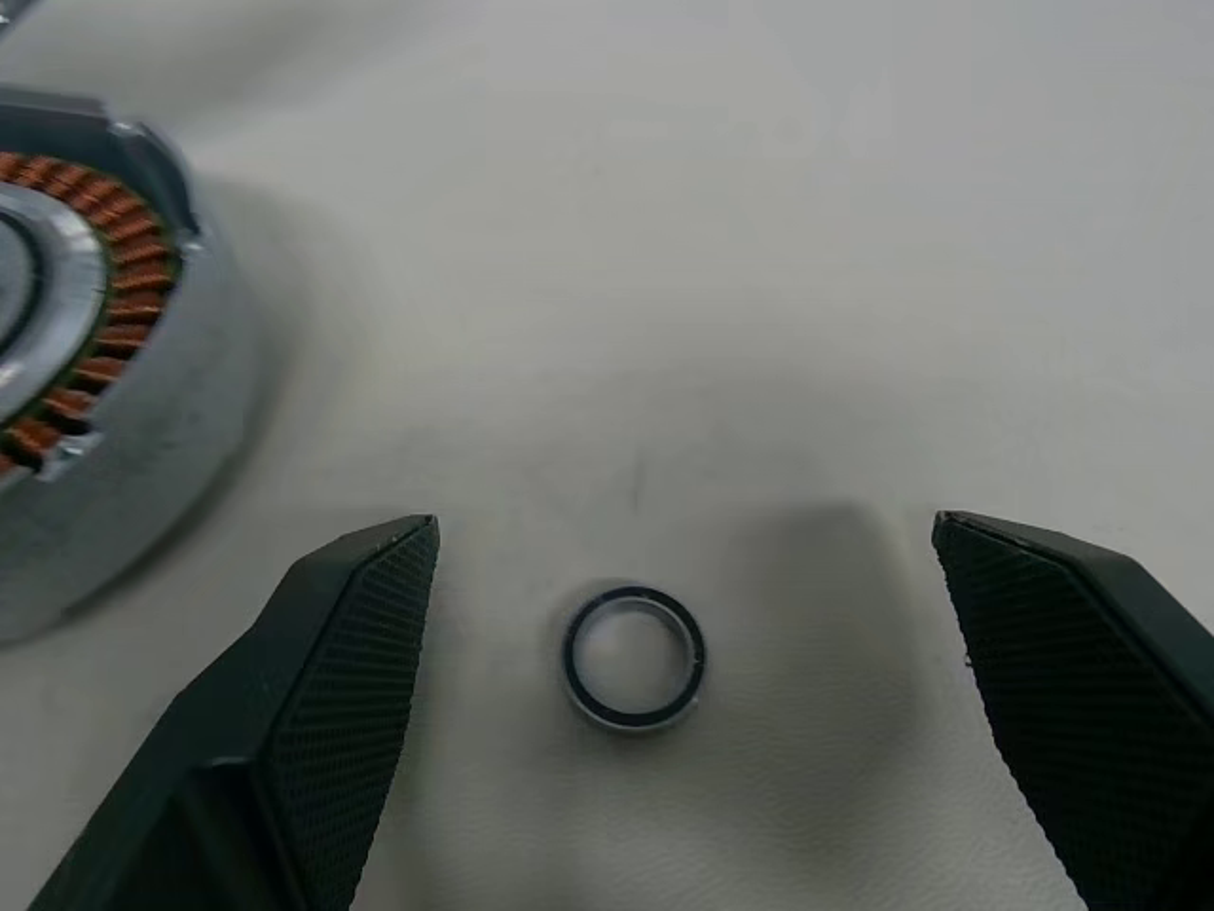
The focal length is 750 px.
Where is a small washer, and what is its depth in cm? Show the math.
Location: (634, 598)
Endpoints: (633, 587), (633, 731)
Size in the image = 731 - 587 = 144 px
True size ≈ 1.9 cm
Distance = focal length * true size / size in the image = 750 * 1.9 / 144 = 9.9 cm
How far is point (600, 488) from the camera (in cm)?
11.3
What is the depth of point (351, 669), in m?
0.070
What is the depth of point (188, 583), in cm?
10.5
